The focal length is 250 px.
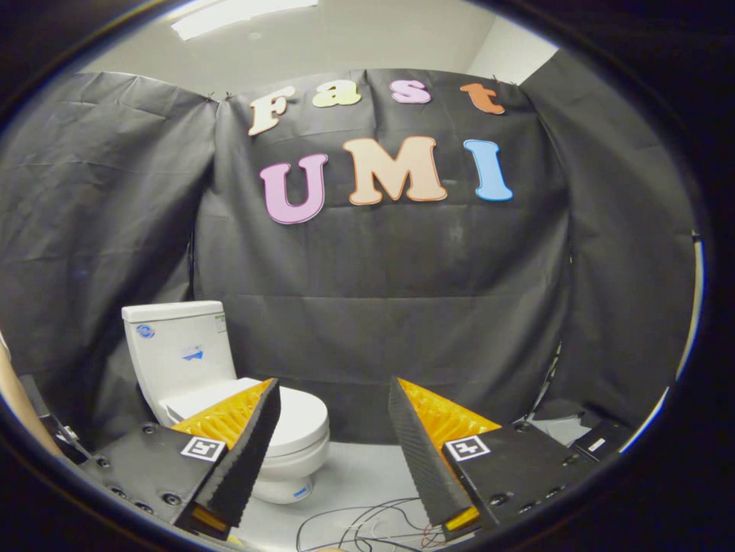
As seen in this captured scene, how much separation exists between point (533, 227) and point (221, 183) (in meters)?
1.364

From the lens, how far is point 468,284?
864 mm

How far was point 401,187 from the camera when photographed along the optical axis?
854mm

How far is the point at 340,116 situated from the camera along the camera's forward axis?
0.863 metres

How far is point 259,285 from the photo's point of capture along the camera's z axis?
0.965m

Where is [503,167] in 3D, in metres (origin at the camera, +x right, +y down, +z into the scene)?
(0.545, -0.488, 0.796)

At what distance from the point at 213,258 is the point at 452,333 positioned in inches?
41.37

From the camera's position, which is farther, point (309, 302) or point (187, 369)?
point (309, 302)

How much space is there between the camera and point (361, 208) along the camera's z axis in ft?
2.921

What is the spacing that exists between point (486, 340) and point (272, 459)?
2.708 ft

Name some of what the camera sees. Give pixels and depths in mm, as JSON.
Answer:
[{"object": "pale floor", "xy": [355, 471], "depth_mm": 676}, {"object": "small white toilet", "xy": [206, 383], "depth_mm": 631}, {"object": "tank", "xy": [175, 349], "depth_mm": 565}]

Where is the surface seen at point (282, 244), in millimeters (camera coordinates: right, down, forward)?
(-338, -145, 955)

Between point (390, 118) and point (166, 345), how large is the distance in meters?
1.239

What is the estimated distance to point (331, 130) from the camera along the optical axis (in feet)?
2.861

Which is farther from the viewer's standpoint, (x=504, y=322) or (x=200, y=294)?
(x=200, y=294)

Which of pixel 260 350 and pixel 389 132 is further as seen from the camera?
pixel 260 350

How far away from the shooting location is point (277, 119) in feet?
2.965

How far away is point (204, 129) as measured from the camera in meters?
0.880
